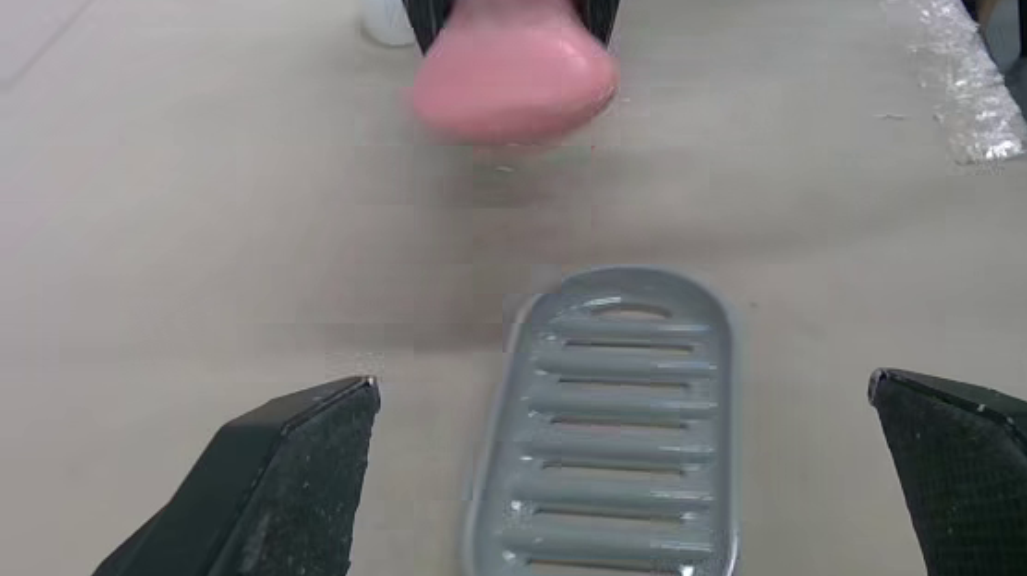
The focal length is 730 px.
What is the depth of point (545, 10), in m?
0.162
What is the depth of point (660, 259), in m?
0.215
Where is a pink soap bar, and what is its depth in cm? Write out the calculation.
Pixel: (527, 61)
Opposite edges: (415, 86), (580, 22)
Apparent size = sqrt((580 - 415)^2 + (86 - 22)^2) = 177 px
Physical size ≈ 3.9 cm
Distance = focal length * physical size / apparent size = 730 * 3.9 / 177 = 16.1 cm
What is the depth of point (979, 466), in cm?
7.7
